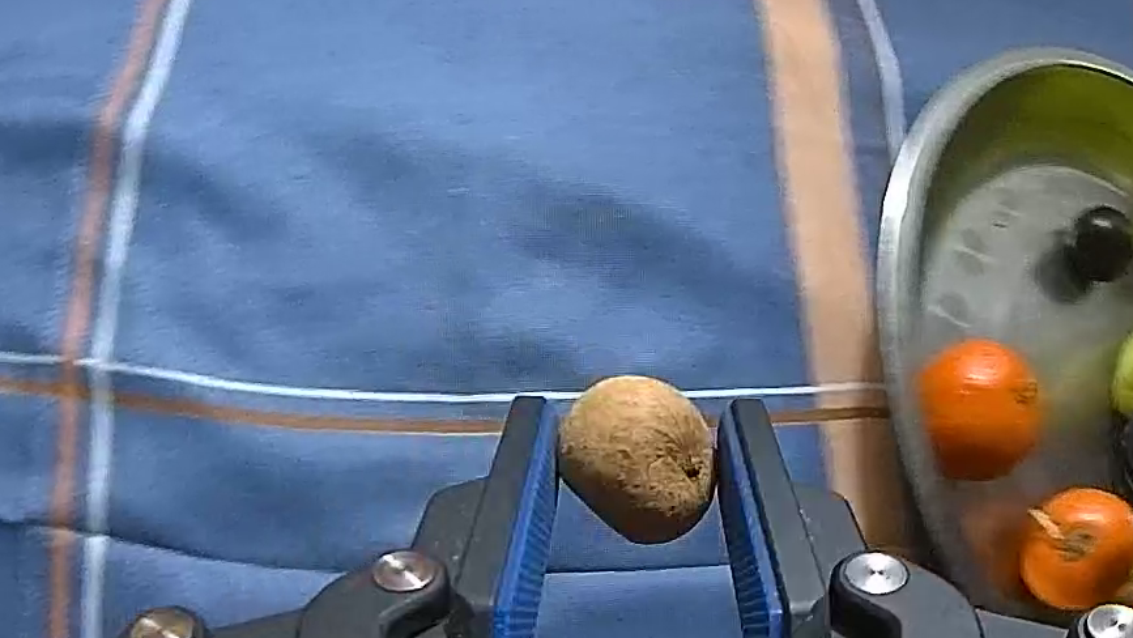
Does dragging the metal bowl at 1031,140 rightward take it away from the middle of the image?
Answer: yes
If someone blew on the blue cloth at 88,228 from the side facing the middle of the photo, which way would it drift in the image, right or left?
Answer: left
